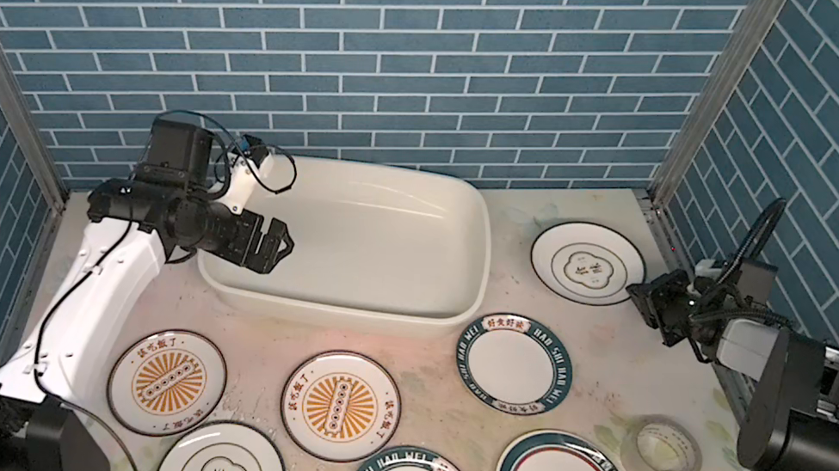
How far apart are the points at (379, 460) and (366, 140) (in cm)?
58.0
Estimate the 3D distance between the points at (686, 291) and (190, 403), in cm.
73.2
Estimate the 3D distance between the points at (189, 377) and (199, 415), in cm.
7.0
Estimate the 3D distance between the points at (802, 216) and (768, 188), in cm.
9.0
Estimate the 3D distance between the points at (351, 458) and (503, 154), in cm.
64.7
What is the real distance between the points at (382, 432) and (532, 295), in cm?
37.1
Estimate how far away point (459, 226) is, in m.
1.175
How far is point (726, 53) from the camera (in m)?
1.040
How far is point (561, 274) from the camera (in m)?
1.036
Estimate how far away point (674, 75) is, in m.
1.068
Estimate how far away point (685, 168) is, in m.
1.205
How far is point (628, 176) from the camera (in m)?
1.255
